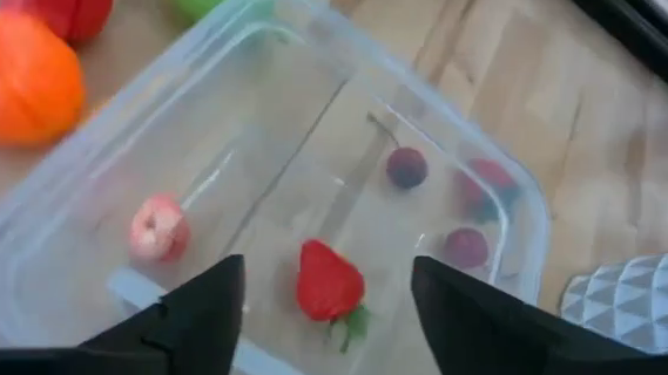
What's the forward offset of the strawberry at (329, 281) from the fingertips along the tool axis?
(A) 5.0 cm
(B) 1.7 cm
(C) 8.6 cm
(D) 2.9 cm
(A) 5.0 cm
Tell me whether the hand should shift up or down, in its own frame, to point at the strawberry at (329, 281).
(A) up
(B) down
(B) down
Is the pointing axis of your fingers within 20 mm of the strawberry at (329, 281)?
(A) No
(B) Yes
(A) No
